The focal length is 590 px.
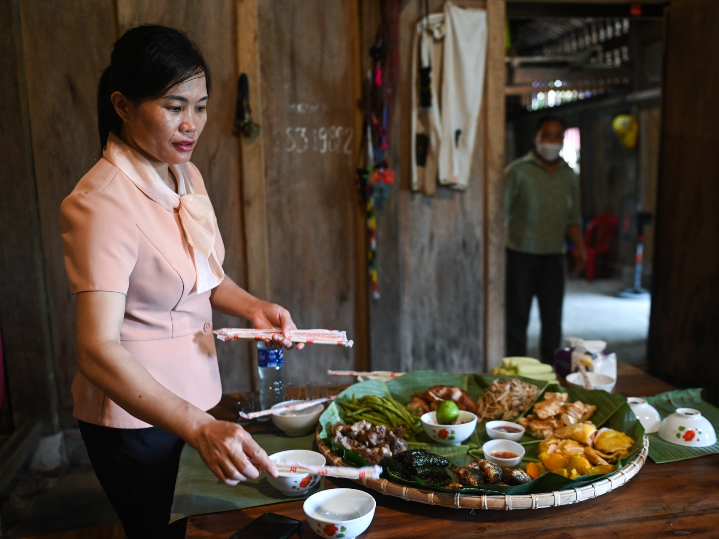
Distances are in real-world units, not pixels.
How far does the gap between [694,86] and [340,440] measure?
11.4 feet

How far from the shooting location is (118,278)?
4.39 ft

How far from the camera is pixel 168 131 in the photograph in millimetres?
1470

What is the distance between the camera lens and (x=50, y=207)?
10.8ft

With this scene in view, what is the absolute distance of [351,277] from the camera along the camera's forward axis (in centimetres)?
368

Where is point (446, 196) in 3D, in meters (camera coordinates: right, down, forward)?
(0.56, -0.47, 3.75)

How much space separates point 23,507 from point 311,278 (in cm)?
194

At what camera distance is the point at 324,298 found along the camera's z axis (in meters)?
3.67

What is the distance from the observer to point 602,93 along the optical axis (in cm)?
944

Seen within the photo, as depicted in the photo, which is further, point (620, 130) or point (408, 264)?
point (620, 130)

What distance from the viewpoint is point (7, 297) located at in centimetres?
325

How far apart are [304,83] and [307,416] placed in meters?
2.25

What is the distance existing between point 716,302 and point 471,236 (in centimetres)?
161

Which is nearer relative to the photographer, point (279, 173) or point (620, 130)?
point (279, 173)

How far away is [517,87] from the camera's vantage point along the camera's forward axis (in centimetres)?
687

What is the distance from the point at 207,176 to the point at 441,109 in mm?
1477

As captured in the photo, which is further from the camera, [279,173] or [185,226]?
[279,173]

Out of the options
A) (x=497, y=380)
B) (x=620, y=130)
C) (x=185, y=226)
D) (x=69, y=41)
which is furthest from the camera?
(x=620, y=130)

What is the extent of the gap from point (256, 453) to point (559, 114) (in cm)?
1132

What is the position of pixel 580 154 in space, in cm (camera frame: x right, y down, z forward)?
(412, -214, 1081)

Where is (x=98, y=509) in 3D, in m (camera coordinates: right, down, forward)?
(-1.33, 1.22, 3.02)

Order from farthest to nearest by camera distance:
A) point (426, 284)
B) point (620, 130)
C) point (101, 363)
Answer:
point (620, 130)
point (426, 284)
point (101, 363)

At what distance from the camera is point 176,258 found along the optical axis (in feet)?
5.01
